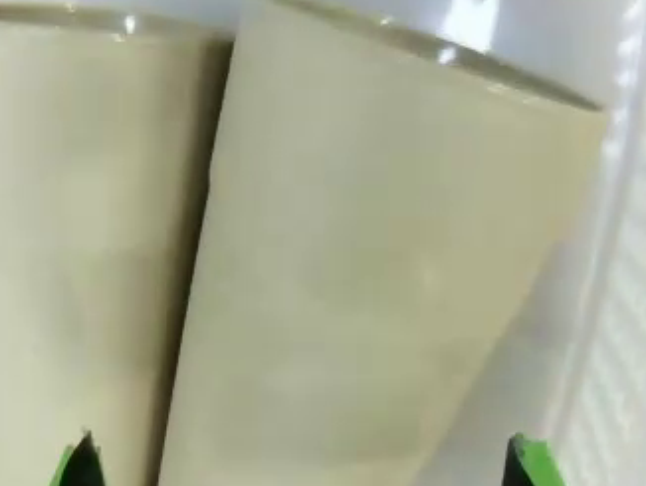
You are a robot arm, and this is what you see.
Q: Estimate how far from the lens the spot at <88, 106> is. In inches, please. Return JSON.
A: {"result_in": 5}
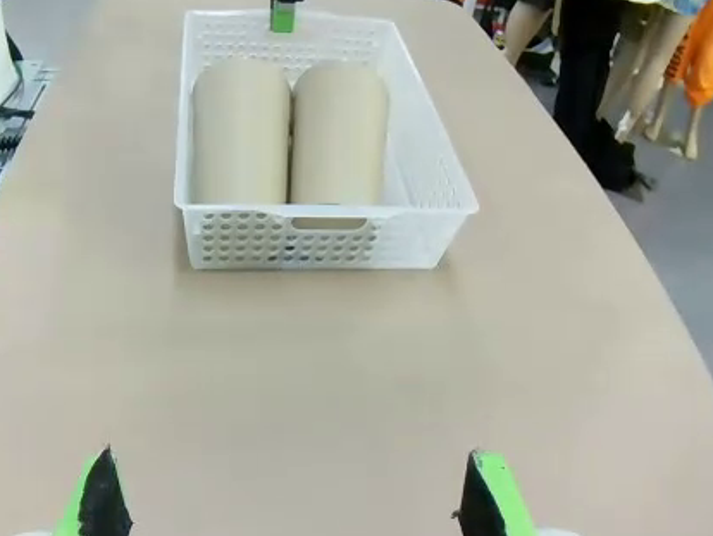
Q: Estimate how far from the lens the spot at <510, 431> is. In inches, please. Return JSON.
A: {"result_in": 16}
